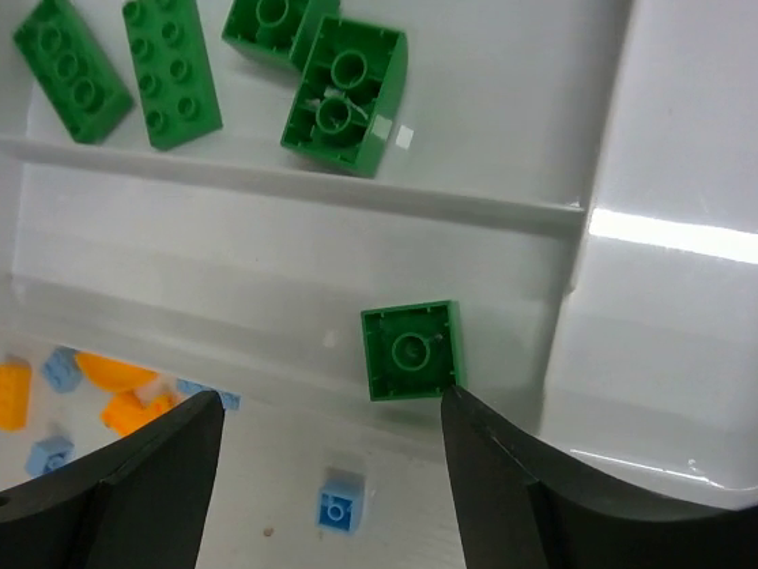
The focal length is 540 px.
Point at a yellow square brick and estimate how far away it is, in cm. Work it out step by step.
Position in the image: (12, 377)
Endpoints: (7, 429), (12, 364)
Size in pixels = sqrt((12 - 7)^2 + (429 - 364)^2) = 65 px
Actual size ≈ 3.3 cm
Distance = focal length * actual size / size in pixels = 540 * 3.3 / 65 = 27.4 cm
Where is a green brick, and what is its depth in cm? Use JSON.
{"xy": [82, 85], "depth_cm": 23.6}
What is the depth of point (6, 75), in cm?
24.5
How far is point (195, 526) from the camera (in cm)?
12.4
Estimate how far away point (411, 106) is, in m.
0.200
